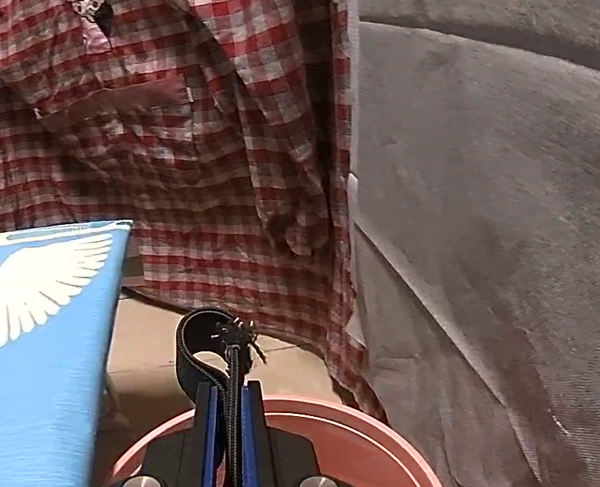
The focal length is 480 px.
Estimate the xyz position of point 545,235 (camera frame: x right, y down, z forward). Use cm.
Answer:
(11.1, -0.6, 19.2)

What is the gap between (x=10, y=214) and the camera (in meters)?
0.77

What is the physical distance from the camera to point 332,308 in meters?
0.64

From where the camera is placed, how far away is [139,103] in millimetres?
616

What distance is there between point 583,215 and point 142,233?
74.6 cm

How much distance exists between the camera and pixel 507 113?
0.21 metres

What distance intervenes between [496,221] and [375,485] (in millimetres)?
224

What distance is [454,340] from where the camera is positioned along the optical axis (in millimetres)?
298

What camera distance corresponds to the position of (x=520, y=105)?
0.20 meters

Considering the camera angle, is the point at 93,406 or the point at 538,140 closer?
the point at 538,140

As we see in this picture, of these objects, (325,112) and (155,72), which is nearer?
(325,112)

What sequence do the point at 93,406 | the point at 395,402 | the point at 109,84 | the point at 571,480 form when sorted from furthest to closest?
the point at 109,84 > the point at 395,402 > the point at 93,406 > the point at 571,480

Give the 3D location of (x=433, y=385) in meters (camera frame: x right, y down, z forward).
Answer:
(0.102, 0.104, 0.336)

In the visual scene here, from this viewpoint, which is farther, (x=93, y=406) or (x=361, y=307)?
(x=361, y=307)

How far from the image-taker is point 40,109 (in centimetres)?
68.3

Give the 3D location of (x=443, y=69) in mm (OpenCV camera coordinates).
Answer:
(88, -104, 263)

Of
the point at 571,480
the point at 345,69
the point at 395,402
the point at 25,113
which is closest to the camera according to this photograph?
the point at 571,480

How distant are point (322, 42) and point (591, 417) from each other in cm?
42.3

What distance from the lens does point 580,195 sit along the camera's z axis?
166 millimetres

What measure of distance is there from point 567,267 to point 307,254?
17.05 inches

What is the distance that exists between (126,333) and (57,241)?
38.9cm

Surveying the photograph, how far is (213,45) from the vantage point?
0.50m

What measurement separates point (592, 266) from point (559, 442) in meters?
0.08
